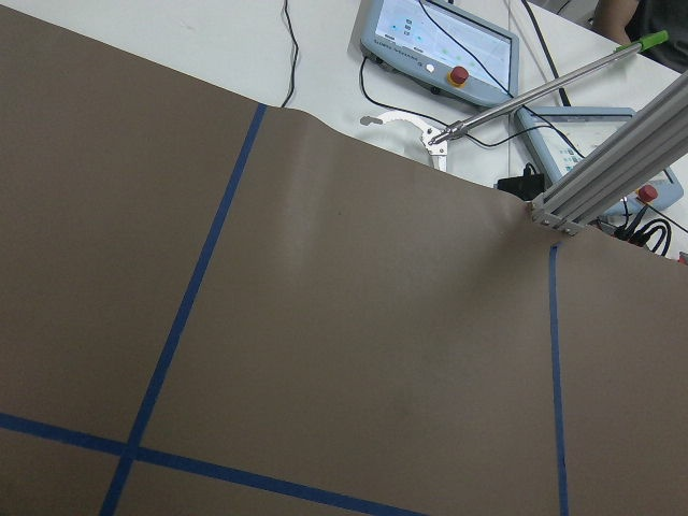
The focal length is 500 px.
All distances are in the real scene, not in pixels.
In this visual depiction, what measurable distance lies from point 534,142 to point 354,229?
1.509 ft

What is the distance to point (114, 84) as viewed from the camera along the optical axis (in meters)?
0.539

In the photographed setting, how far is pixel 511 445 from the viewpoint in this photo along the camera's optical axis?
1.629 ft

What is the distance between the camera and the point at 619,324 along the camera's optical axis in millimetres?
617

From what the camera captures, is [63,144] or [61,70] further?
[61,70]

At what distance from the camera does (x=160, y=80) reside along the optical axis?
0.561 meters

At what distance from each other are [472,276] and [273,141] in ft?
0.907

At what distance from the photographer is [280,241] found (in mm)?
517

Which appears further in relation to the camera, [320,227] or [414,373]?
[320,227]

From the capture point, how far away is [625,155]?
529 mm

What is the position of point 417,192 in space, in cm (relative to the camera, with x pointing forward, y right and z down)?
(60.8, 8.9, -8.3)

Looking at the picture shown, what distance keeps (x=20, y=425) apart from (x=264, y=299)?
0.712 feet

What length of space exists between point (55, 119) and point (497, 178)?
627 millimetres

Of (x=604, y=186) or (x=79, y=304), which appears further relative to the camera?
(x=604, y=186)

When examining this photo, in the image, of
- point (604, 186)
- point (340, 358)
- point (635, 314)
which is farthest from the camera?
point (635, 314)

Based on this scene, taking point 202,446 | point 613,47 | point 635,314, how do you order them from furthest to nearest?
point 613,47
point 635,314
point 202,446

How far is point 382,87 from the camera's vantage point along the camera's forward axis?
830 mm

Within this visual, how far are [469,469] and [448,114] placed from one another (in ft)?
1.939

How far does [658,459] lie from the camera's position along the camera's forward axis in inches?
21.43

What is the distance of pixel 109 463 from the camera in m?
0.382

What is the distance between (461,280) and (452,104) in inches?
16.50

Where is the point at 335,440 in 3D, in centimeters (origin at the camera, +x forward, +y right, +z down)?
(44.4, -0.8, 15.9)

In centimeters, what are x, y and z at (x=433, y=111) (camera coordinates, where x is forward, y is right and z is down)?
(84.5, 15.1, -25.3)
